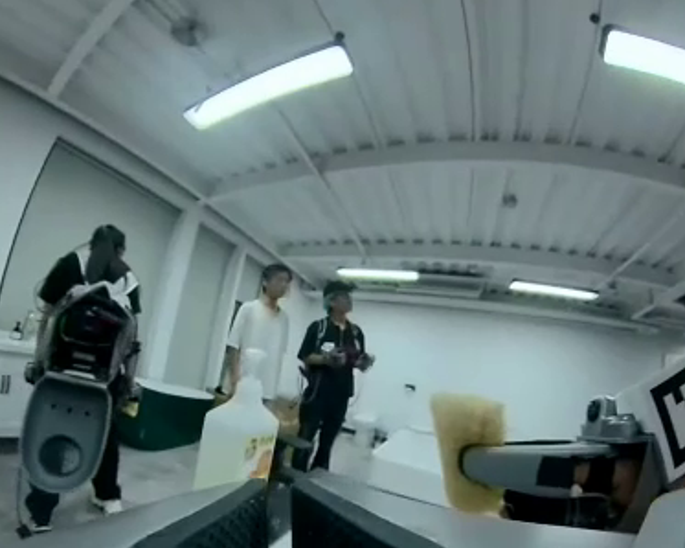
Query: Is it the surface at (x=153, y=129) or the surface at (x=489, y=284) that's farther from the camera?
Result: the surface at (x=489, y=284)
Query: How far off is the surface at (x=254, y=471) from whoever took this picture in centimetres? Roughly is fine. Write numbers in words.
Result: twenty-eight centimetres
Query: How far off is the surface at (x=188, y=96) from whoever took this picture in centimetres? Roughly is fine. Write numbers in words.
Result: one hundred ninety-eight centimetres
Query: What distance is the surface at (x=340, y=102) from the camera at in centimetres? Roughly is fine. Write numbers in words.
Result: two hundred seven centimetres
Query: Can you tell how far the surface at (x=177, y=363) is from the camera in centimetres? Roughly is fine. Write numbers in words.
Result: two hundred eighty-eight centimetres
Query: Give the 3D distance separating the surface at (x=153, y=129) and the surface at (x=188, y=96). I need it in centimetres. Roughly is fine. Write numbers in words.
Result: sixty-three centimetres
